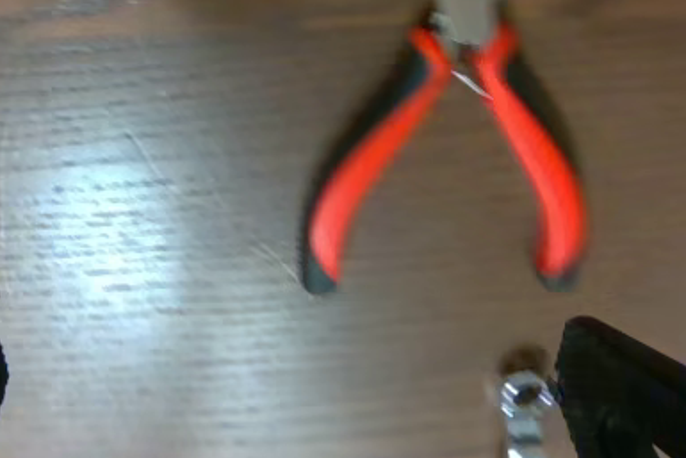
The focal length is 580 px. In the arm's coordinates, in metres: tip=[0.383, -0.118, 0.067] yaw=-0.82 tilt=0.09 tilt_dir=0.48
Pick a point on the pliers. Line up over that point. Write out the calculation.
Pliers: at (464, 32)
Going straight down, the gripper lands at: (269, 181)
Gap right in the picture ≈ 0.048 m
Gap up in the picture ≈ 0.046 m
Picture right, in the arm's axes = (cos(yaw), sin(yaw)) = (cos(-0.82), sin(-0.82)) = (0.682, -0.731)
Picture up, in the arm's axes = (-sin(yaw), cos(yaw)) = (0.731, 0.682)
Move = gap right * picture right + gap up * picture up = 0.048 * (0.682, -0.731) + 0.046 * (0.731, 0.682) = (0.066, -0.004) m
Goal = tip + move = (0.383, -0.118) + (0.066, -0.004) = (0.449, -0.122) m
Distance to move = sqrt(0.066^2 + (-0.004)^2) = 0.066 m
Lined up already (within 0.02 m)? 0.066 >= 0.02, so no
